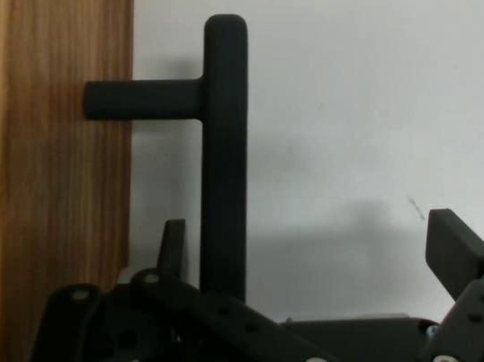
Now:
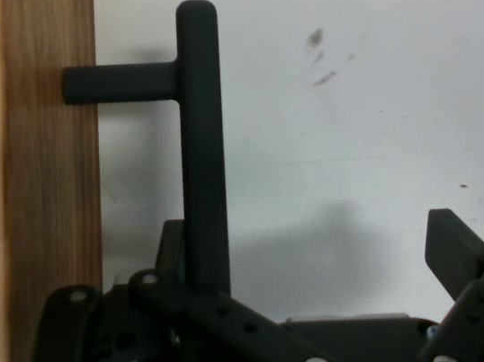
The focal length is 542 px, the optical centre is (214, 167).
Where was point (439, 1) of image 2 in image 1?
out of view
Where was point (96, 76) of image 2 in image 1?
moved
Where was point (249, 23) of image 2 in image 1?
out of view
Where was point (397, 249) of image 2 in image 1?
out of view
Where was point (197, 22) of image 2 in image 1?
moved
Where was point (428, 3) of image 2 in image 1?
out of view
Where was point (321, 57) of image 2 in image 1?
out of view
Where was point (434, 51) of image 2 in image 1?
out of view
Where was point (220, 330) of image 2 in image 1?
on the gripper
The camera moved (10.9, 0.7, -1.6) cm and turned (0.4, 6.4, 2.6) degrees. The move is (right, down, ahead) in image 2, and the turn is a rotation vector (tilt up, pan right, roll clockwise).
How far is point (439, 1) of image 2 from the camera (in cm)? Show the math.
Same point in image 1: out of view, so can't triangulate
Depth ≈ 25.2 cm
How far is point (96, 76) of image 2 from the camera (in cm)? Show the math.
Same point in image 1: it moved, so can't triangulate
Depth ≈ 19.0 cm
